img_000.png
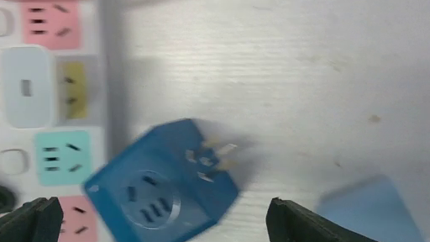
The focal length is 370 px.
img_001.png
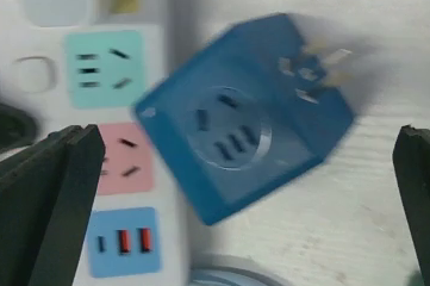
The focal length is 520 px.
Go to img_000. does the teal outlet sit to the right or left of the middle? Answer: left
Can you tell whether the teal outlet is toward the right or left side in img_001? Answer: left
